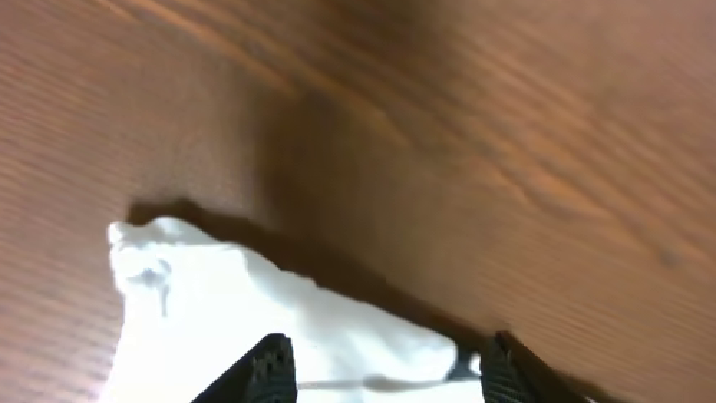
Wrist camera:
Could you estimate how far the surface at <622, 99> is from the camera in cm? Round it. Say it as you would aloud.
=> Twenty-six centimetres
Could you estimate how far the surface at <568, 62> is from the camera in cm? Round it. Say it as you would aloud.
=> Twenty-five centimetres
Could you estimate how far the surface at <185, 119> is from the camera in cm? Round it. Say it as you would aloud.
=> Twenty-one centimetres
Could you estimate how far the surface at <172, 234> is from the camera in cm? Round it. Say it as you would aloud.
=> Twenty centimetres
Could you estimate how far the surface at <610, 135> is from the camera in cm? Round it. Say it as you would aloud.
=> Twenty-six centimetres
Could you estimate how far the surface at <225, 30> is from the camera in cm? Round it. Say it as you would aloud.
=> Twenty-one centimetres
how far away is the surface at <574, 367> from the camera in this shot
(in cm) Round it. Say it as you would aloud.
=> Twenty-five centimetres
